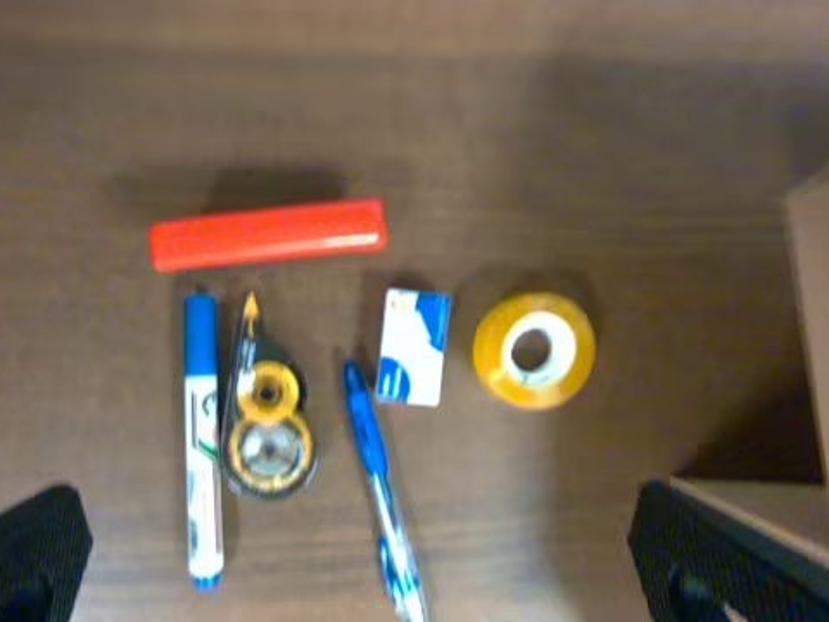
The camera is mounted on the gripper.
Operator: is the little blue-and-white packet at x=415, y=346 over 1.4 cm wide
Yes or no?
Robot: Yes
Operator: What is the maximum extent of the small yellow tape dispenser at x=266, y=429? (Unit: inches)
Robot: Approximately 3.2 in.
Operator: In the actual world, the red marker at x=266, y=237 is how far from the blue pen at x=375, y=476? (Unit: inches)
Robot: Approximately 5.0 in.
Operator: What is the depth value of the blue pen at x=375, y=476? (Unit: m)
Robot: Depth: 0.277 m.
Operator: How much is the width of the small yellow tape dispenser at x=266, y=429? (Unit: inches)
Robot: I'd estimate 1.5 in.
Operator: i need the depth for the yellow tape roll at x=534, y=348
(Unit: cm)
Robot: Depth: 29.0 cm.
